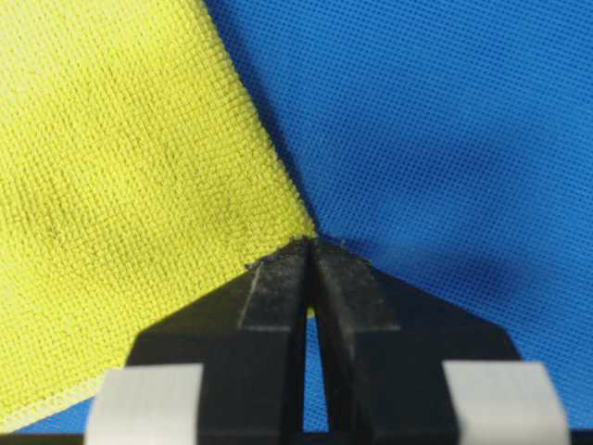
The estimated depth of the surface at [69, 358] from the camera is 0.172 m.
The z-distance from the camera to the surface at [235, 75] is 0.173 m.
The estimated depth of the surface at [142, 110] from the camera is 0.172 m.
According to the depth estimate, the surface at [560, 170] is 0.160 m from the camera.
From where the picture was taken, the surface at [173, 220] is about 0.172 m away.
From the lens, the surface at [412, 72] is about 0.160 m away.
